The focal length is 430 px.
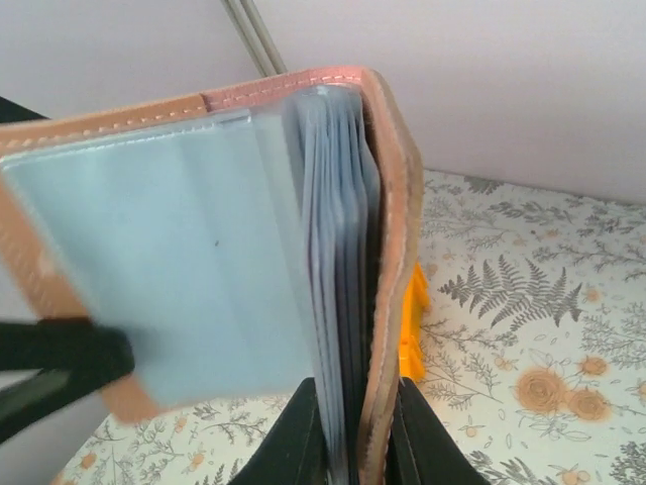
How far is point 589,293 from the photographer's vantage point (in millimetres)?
441

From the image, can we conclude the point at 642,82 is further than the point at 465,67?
No

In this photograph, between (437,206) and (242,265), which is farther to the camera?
(437,206)

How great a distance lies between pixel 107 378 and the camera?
12.5 cm

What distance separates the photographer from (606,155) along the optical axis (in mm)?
468

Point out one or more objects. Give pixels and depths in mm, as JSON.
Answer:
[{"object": "card holder", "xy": [178, 252], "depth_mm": 109}, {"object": "bench", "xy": [611, 344], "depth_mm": 401}]

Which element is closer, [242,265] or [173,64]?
[242,265]

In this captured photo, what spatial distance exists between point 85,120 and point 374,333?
0.074 metres

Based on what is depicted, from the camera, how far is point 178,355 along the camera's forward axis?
0.130 metres

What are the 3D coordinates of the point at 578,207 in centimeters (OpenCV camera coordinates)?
(32.0, -4.3, 51.6)

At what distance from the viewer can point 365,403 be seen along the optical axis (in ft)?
0.247

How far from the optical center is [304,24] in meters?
0.605

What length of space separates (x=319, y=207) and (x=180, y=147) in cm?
3.9

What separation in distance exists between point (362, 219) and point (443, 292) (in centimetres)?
47.0

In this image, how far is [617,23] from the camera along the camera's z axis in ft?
1.205

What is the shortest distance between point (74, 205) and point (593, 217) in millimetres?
551

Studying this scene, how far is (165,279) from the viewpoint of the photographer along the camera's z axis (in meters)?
0.114

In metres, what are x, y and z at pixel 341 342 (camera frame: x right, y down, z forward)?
(0.003, 0.017, 0.074)
